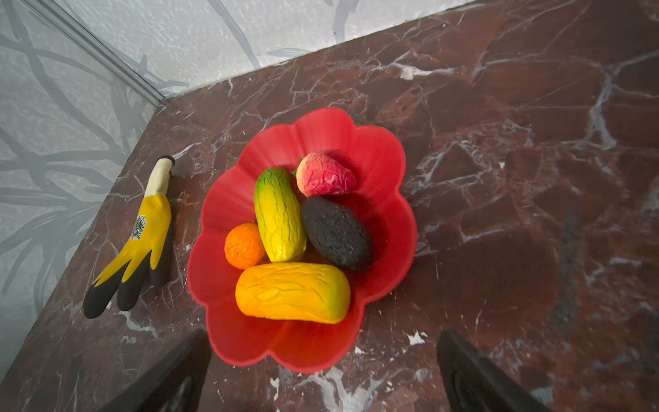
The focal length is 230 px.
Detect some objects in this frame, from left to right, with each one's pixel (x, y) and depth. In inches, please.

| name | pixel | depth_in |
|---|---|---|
| yellow black glove | [148, 249] | 14.0 |
| orange toy fruit | [244, 248] | 10.0 |
| yellow-green toy fruit | [283, 236] | 9.1 |
| yellow toy fruit | [314, 292] | 7.3 |
| pink toy fruit | [317, 173] | 9.6 |
| black toy avocado | [334, 230] | 8.0 |
| red flower-shaped bowl | [376, 157] | 9.2 |

